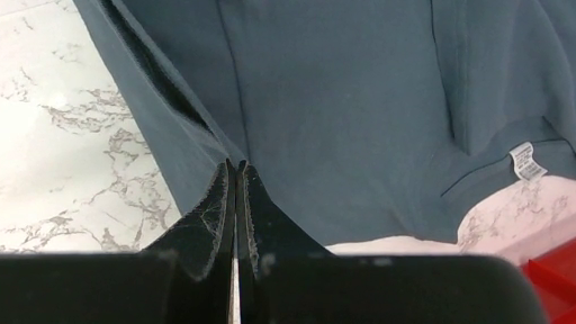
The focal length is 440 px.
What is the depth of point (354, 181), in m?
0.301
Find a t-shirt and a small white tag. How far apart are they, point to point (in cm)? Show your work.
T-shirt: pixel (365, 21), depth ≈ 27.6 cm
Small white tag: pixel (528, 170), depth ≈ 34.7 cm
Offset in the image plane ≈ 18.3 cm
Depth offset = 34.7 − 27.6 = 7.1 cm
Straight-line distance = √(offset in the image plane² + depth offset²) = √(18.3² + 7.1²) = 19.6 cm
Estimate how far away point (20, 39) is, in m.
0.218
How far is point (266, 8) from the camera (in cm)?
25.1
